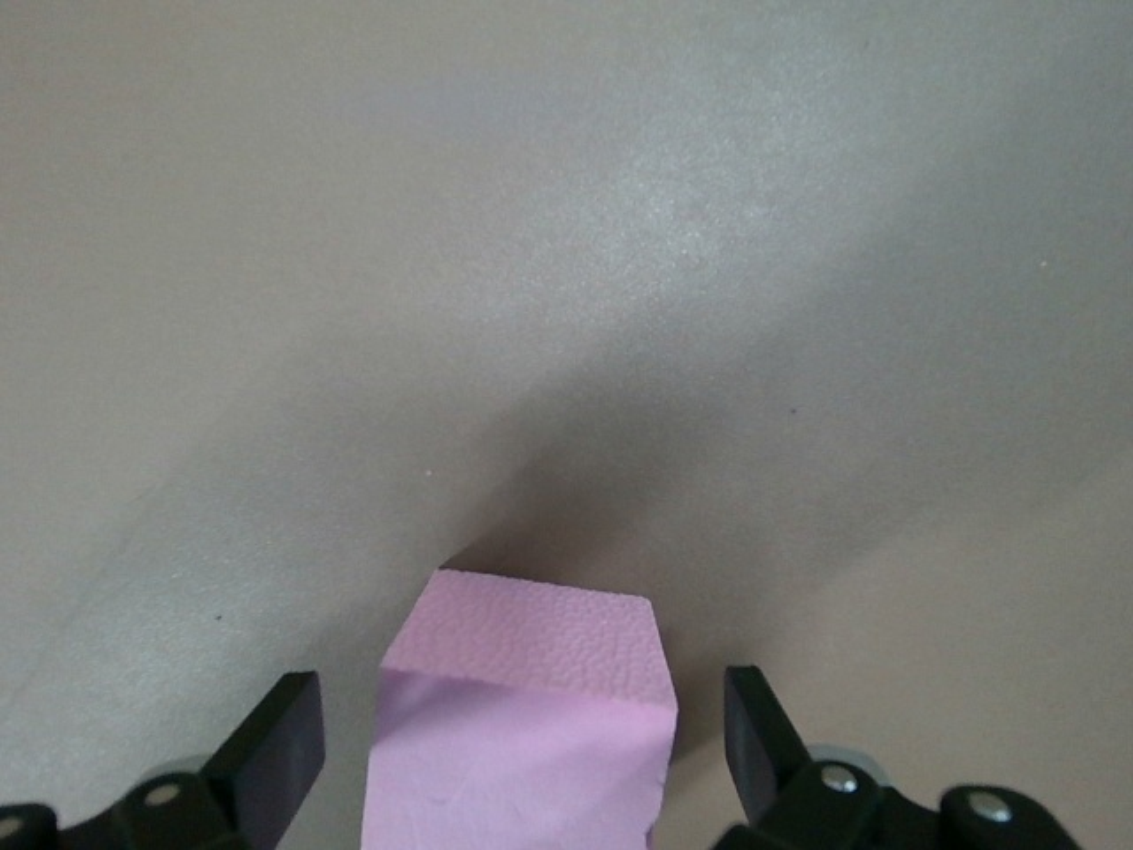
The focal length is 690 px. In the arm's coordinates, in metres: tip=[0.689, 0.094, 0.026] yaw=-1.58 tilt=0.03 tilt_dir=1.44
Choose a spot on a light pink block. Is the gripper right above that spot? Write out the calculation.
Light pink block: at (528, 703)
Where the gripper would land: (525, 677)
Error right in the image: about 0.003 m
Error up in the image: about 0.008 m (measured parallel to the ground, though from here the point appears below the landing spot)
Image right, in the arm's axes = (cos(yaw), sin(yaw)) = (cos(-1.58), sin(-1.58)) = (-0.009, -1.000)
Image up, in the arm's axes = (-sin(yaw), cos(yaw)) = (1.000, -0.009)
Move = error right * image right + error up * image up = 0.003 * (-0.009, -1.000) + 0.008 * (1.000, -0.009) = (0.008, -0.003) m
Goal = tip + move = (0.689, 0.094) + (0.008, -0.003) = (0.697, 0.091) m
Distance to move = sqrt(0.008^2 + (-0.003)^2) = 0.009 m
Lined up (within 0.02 m)? 0.009 < 0.02, so yes
